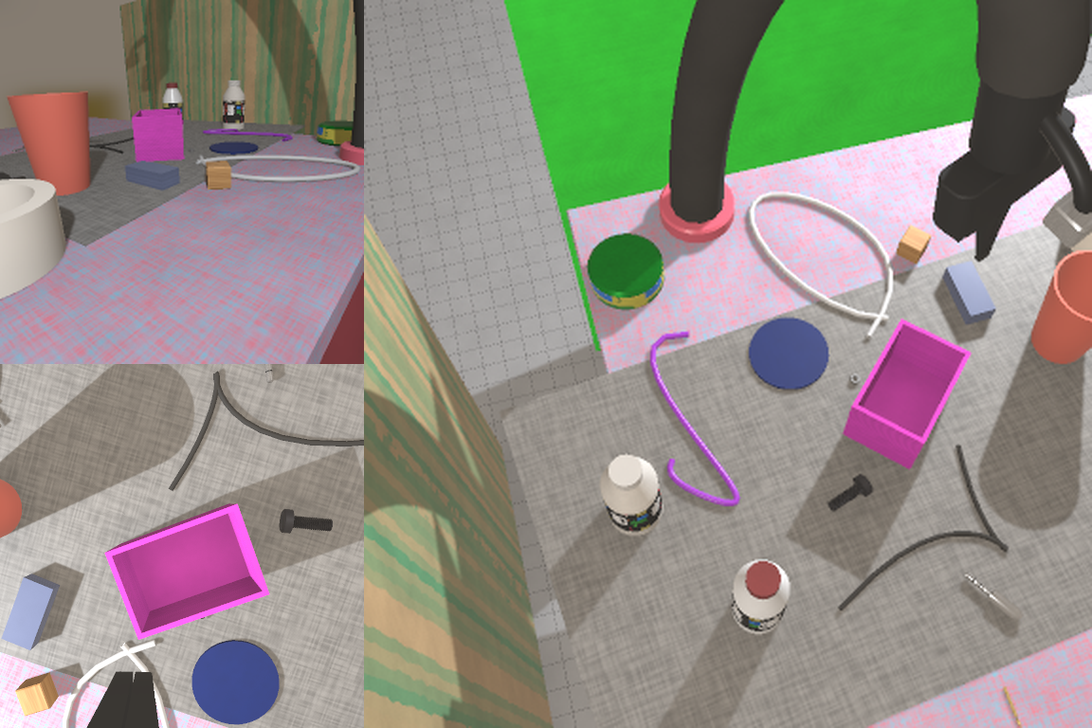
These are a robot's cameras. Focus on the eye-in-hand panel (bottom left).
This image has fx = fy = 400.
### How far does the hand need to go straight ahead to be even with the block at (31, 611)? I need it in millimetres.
262 millimeters.

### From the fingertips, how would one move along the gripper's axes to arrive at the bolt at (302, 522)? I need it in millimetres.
133 millimeters right, then 3 millimeters up, then 265 millimeters forward.

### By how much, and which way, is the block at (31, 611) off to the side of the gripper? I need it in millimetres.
127 millimeters left.

